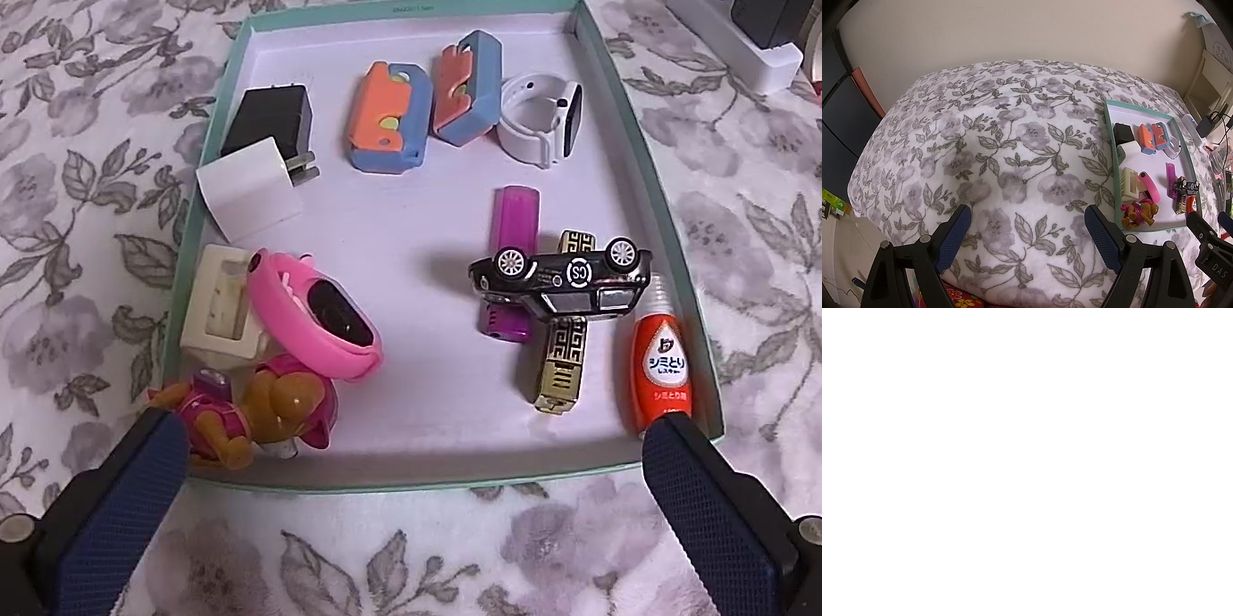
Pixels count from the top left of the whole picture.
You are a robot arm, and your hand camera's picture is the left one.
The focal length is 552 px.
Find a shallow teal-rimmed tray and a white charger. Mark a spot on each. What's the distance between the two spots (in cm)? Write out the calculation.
Shallow teal-rimmed tray: at (634, 148), depth: about 27.5 cm
White charger: at (251, 188), depth: about 25.1 cm
Offset in the image plane: about 19.7 cm
Depth offset = 27.5 - 25.1 = 2.4 cm
Total distance = sqrt(offset in the image plane^2 + depth offset^2) = sqrt(19.7^2 + 2.4^2) = 19.8 cm
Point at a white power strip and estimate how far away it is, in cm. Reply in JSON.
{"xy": [724, 28], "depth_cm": 33.2}
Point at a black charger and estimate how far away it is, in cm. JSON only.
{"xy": [265, 119], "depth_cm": 28.7}
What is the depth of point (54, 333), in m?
0.26
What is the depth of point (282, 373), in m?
0.20
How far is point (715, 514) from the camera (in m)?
0.07
